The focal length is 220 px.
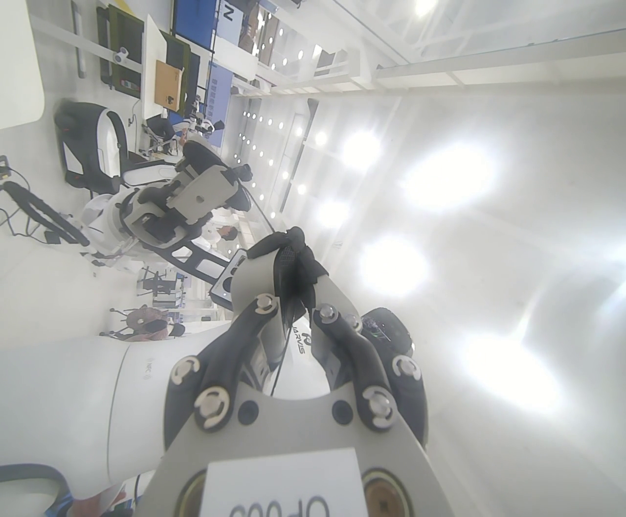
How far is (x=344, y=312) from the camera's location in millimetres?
102

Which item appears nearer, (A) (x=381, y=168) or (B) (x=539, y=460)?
(B) (x=539, y=460)

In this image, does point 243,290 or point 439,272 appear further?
point 439,272

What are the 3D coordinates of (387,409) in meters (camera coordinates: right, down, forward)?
(0.025, 0.044, 0.064)

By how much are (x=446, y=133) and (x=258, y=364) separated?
127.20 inches

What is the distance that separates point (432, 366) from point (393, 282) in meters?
1.01

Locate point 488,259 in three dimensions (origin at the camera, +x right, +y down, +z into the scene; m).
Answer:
(1.808, 0.022, 2.108)

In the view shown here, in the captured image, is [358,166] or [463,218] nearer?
[463,218]

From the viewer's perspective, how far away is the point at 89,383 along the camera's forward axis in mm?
272

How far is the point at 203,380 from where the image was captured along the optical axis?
0.07 m

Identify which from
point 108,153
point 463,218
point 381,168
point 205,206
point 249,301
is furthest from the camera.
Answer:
point 381,168

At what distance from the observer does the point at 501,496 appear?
1868 millimetres

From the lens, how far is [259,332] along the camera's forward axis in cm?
9.2

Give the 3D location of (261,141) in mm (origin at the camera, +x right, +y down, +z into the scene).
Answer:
(-1281, -3706, 7024)

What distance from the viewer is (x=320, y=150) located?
4856mm

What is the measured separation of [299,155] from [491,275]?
15.940 ft

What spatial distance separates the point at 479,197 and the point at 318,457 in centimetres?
279.9

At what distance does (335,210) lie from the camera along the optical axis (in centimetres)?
414.0

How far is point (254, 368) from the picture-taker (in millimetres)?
88

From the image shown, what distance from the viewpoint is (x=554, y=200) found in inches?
68.66

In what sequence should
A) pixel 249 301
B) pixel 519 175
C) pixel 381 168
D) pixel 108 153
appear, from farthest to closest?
pixel 381 168 → pixel 519 175 → pixel 108 153 → pixel 249 301

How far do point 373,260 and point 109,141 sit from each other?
3.04 metres

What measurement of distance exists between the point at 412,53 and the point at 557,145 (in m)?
1.74
